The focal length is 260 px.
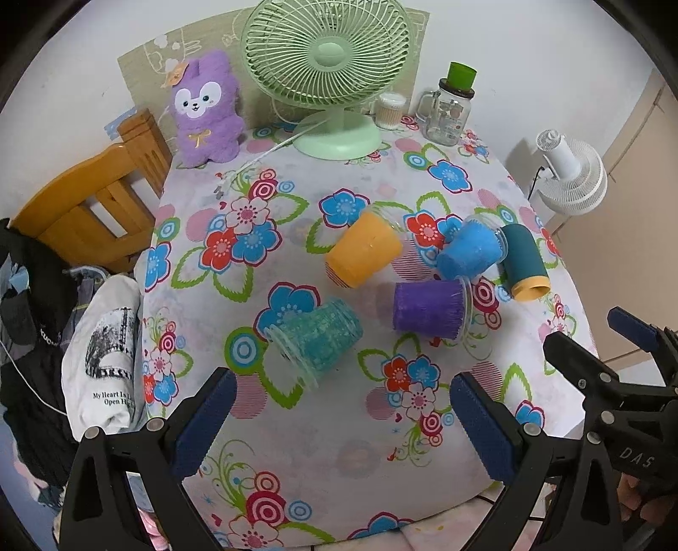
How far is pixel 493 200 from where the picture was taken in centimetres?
40.7

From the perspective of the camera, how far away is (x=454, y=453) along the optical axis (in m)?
0.25

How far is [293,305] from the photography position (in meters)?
0.32

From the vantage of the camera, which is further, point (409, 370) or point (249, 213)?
point (249, 213)

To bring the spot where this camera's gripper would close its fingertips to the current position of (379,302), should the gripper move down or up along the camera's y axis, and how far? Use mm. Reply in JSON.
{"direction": "up", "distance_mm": 26}

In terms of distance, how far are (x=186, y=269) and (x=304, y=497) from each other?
0.34 meters

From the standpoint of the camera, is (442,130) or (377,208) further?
(442,130)

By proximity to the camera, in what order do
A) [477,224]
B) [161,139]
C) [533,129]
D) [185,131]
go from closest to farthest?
1. [477,224]
2. [185,131]
3. [161,139]
4. [533,129]

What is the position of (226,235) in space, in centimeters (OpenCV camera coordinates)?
(-17.1, -9.0, 35.3)

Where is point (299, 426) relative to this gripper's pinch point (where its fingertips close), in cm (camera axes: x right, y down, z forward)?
(-4.6, 11.1, 13.1)

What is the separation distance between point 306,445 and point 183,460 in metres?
0.22

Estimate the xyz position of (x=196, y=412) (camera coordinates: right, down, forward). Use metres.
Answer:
(-0.052, 0.041, 0.075)

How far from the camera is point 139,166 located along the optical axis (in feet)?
1.27

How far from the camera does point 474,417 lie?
0.09 m

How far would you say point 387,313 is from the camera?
31.6 cm

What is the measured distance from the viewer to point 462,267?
0.29 metres

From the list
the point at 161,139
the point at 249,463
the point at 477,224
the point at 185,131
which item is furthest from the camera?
the point at 161,139

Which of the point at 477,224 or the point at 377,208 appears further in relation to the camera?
the point at 377,208

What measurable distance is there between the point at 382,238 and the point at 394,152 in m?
0.27

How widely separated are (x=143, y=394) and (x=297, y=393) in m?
0.36

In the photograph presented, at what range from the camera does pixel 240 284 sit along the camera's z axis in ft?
1.06

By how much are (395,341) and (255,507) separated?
0.27m

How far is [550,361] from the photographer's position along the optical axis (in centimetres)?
11.0

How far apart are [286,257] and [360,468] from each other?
0.28 metres

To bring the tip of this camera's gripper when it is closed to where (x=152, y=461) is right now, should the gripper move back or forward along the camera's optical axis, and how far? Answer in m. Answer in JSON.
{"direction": "back", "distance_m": 0.082}

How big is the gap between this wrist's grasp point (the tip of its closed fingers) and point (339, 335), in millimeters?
119

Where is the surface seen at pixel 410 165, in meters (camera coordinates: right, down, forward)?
(0.127, -0.240, 0.426)
